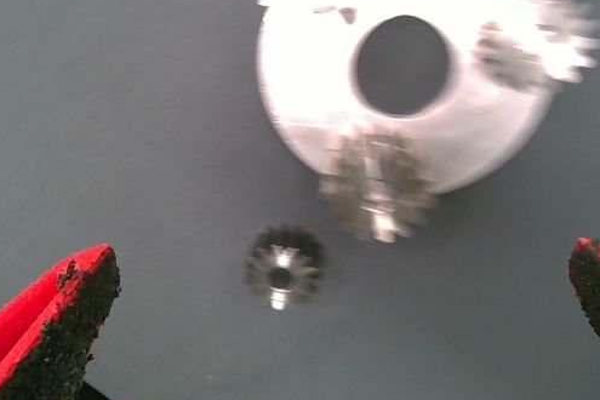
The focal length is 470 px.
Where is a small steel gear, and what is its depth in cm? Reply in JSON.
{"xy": [284, 262], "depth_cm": 26.6}
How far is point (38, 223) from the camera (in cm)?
27.9
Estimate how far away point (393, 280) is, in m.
0.26
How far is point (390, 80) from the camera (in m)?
0.22
